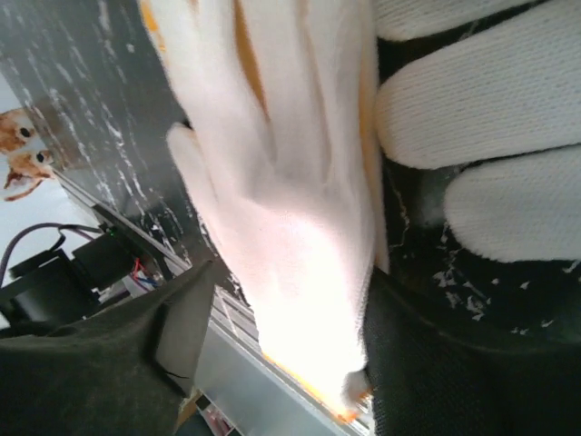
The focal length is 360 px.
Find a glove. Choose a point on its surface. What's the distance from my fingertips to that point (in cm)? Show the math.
Where the fingertips would meet: pixel (285, 268), depth ~ 14.9 cm
Glove: pixel (491, 102), depth ~ 8.0 cm
Ahead = object depth - fingertip depth = 8.0 - 14.9 = -6.9 cm
Right of the fingertips ~ 4.8 cm
Down from the fingertips ~ -4.7 cm
Distance = sqrt(ahead**2 + right**2 + down**2) = sqrt((-6.9)**2 + 4.8**2 + (-4.7)**2) = 9.6 cm
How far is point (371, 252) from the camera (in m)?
0.124
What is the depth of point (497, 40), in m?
0.074
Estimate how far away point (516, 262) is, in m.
0.104
